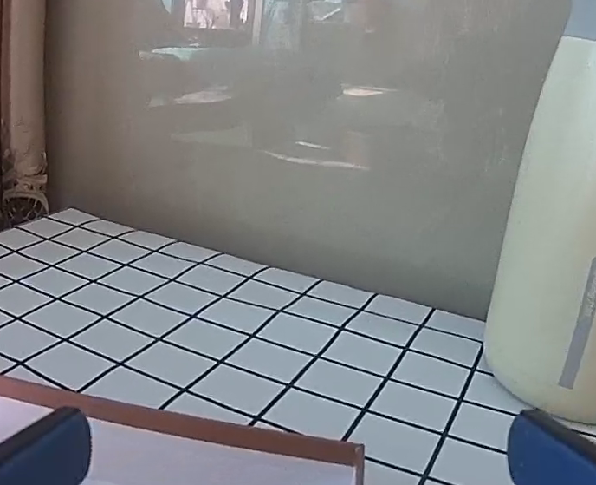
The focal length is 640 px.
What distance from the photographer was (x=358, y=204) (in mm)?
534

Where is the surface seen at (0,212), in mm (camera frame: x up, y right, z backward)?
(35, -330, -664)

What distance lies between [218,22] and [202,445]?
1.331ft

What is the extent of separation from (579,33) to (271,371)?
270 mm

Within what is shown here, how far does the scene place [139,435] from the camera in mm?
260

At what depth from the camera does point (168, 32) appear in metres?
0.574

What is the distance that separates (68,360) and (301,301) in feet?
0.596

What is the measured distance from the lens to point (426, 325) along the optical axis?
0.462 metres

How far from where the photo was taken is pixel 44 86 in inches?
25.35

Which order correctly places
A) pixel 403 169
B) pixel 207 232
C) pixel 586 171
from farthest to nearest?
pixel 207 232, pixel 403 169, pixel 586 171

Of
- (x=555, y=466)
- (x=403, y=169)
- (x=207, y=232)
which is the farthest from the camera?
(x=207, y=232)

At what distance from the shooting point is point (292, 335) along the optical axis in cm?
43.4

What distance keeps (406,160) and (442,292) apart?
11.1cm

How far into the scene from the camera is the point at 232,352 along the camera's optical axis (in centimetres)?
40.7

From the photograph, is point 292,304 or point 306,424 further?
point 292,304

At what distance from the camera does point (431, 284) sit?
1.704 ft

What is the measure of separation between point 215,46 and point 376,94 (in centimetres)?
15.7

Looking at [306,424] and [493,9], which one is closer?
[306,424]

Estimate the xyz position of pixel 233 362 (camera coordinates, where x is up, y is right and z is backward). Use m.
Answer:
(-0.074, -0.040, -0.395)

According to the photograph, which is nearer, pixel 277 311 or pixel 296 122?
pixel 277 311

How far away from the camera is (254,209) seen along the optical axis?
579 mm

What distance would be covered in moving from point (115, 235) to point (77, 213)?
0.242 feet

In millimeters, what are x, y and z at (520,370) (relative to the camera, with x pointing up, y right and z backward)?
(-76, 133, -367)
